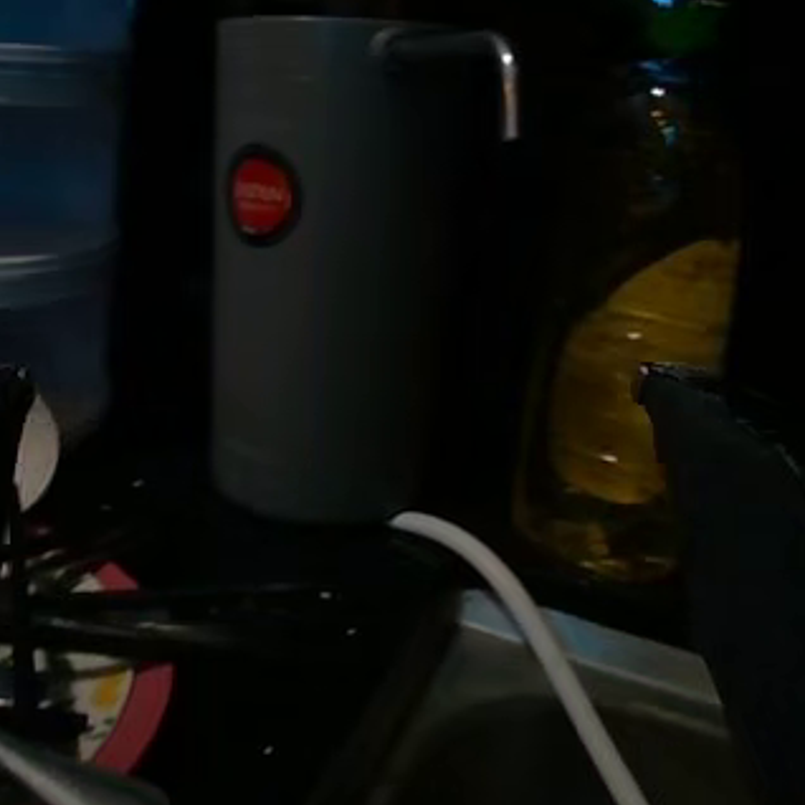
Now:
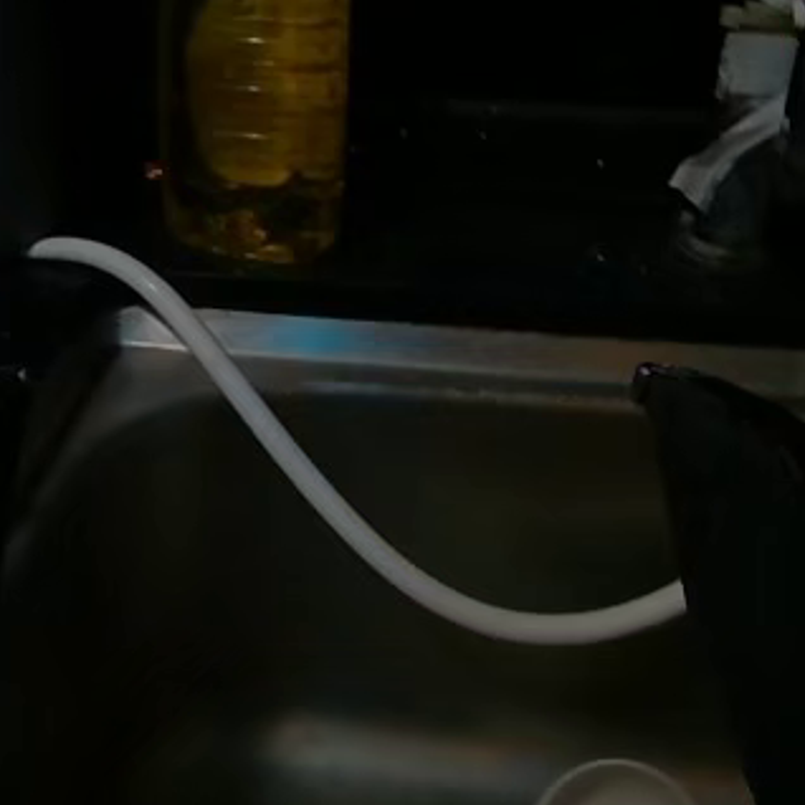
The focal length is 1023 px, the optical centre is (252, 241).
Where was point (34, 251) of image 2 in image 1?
[396, 522]
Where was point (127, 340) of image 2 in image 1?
[466, 621]
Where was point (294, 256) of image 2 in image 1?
[633, 575]
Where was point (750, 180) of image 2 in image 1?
out of view
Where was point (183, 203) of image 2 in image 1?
[531, 502]
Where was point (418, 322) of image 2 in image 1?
hidden
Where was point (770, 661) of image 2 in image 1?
on the gripper
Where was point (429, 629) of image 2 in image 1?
out of view
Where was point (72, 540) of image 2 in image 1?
out of view
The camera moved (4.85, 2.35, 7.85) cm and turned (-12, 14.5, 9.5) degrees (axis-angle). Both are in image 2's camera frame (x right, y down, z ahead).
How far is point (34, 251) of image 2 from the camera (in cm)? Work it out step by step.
Same point in image 1: (396, 522)
Lens distortion: small
With the camera's turn undone = (396, 522) rotated by (12, -14.5, -9.5) degrees = (161, 295)
Parallax in x = 161 - 34 = 127 px
Pixels from centre = 161 - 252 = -91 px
Depth = (focal length × move right - pixels from centre × move ahead) / parallax = (1023 × 4.85 - (-91) × 7.85) / 127 = (4961.55 - (-714.35)) / 127 = 5675.9 / 127 = 44.7 cm
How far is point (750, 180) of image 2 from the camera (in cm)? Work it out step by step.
Same point in image 1: out of view, so can't triangulate
Depth ≈ 39.1 cm
